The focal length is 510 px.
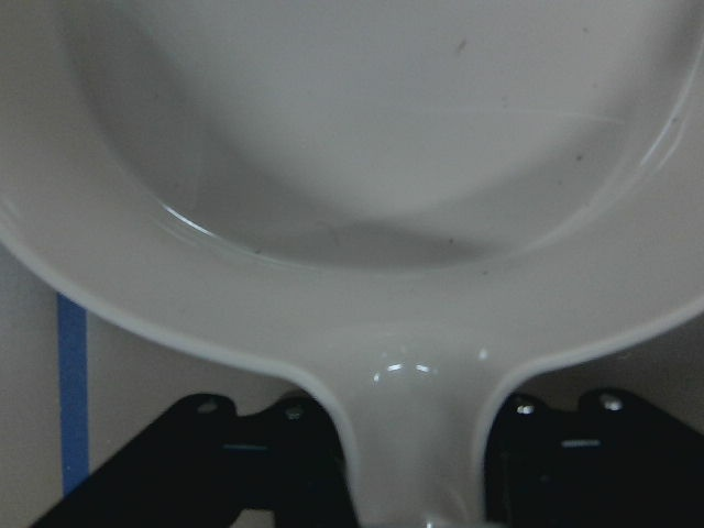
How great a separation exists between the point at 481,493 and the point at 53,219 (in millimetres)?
123

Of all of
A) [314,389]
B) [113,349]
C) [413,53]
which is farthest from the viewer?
[113,349]

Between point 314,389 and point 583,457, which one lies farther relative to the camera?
point 314,389

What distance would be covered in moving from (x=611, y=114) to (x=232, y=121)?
112 mm

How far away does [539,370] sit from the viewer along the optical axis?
0.124 metres

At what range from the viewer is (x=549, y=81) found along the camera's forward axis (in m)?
0.148

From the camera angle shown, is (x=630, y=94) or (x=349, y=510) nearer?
(x=349, y=510)

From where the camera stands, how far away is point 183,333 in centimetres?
12.9

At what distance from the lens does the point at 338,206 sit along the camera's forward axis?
0.499 feet

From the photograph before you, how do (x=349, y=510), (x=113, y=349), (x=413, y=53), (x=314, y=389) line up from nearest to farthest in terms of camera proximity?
1. (x=349, y=510)
2. (x=314, y=389)
3. (x=413, y=53)
4. (x=113, y=349)

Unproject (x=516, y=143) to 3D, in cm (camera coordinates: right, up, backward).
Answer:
(4.7, 3.5, -15.1)

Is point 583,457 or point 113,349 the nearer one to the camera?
point 583,457

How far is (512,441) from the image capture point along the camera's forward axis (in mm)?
102

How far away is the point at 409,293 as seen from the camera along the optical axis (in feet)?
0.466

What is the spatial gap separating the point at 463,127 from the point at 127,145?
0.099m

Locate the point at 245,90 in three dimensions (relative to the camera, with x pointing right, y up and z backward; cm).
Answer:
(-3.2, 5.0, -14.8)

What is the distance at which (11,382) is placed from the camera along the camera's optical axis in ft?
0.545

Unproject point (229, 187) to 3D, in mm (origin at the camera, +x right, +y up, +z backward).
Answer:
(-38, 23, -152)

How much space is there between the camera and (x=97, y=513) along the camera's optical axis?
0.080m

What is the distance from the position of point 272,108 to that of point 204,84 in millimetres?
21

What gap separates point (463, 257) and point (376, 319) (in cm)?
3.9

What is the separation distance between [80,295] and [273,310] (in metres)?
0.048

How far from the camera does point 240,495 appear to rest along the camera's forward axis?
4.00 inches
